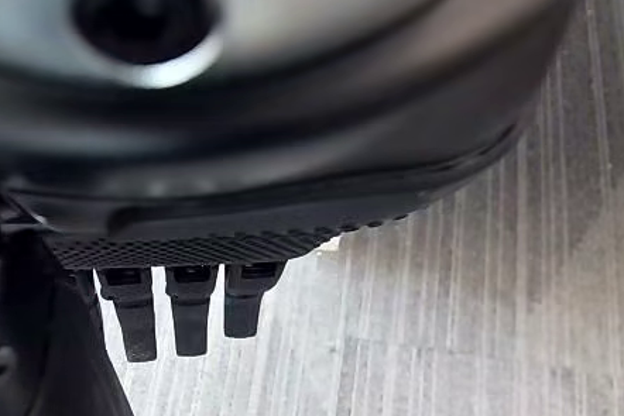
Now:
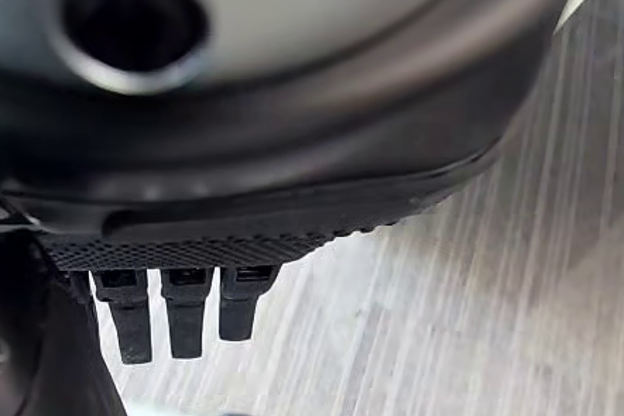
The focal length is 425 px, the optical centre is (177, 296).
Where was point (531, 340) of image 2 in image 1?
[538, 342]
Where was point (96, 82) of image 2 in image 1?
moved
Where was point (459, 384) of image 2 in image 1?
[461, 409]
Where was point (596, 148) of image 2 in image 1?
[580, 98]
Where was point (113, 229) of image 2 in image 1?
on the gripper
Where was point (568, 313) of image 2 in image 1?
[579, 302]
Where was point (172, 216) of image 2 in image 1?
on the gripper
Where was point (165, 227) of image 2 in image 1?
on the gripper
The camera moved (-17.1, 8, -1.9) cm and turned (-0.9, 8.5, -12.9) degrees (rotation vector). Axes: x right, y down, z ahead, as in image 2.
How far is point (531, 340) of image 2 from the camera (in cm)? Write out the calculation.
Same point in image 1: (538, 342)
Lens distortion: small
Corrected for the turn = (538, 342) rotated by (0.9, -8.5, 12.9) degrees = (425, 396)
Parallax in x = 425 − 531 = -106 px
Pixels from centre = 425 − 177 = 248 px
Depth = (focal length × move right − pixels from centre × move ahead) ÷ parallax = (425 × (-17.1) − 248 × (-1.9)) ÷ (-106) = (-7267.5 − (-471.2)) ÷ (-106) = -6796.3 ÷ (-106) = 64.1 cm
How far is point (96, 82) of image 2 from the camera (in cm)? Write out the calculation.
Same point in image 1: it moved, so can't triangulate
Depth ≈ 5.2 cm
